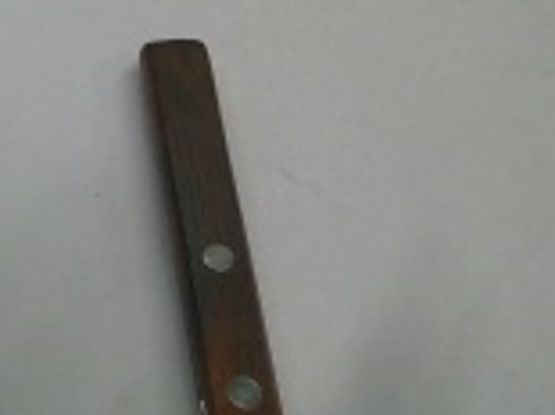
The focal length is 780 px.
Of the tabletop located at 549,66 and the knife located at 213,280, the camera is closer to the knife.
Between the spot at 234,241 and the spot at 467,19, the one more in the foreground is the spot at 234,241.
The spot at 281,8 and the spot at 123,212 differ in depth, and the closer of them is the spot at 123,212.
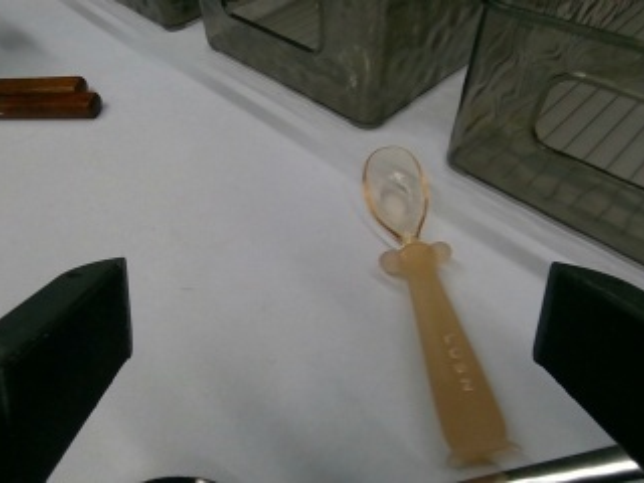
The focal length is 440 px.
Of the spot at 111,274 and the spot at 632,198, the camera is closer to the spot at 111,274.
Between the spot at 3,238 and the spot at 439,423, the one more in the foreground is the spot at 439,423.
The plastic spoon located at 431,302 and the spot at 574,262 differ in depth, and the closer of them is the plastic spoon located at 431,302.
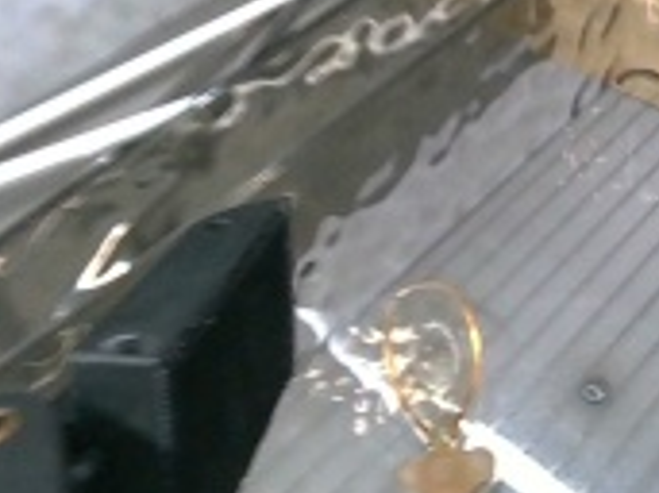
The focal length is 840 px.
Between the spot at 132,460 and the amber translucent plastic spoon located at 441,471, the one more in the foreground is the spot at 132,460.
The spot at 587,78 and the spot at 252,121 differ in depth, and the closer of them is the spot at 252,121.
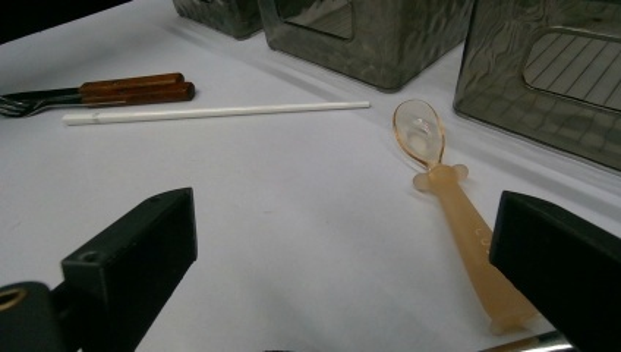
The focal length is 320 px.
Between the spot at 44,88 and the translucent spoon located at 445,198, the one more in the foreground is the translucent spoon located at 445,198.
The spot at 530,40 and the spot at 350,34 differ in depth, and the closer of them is the spot at 530,40.
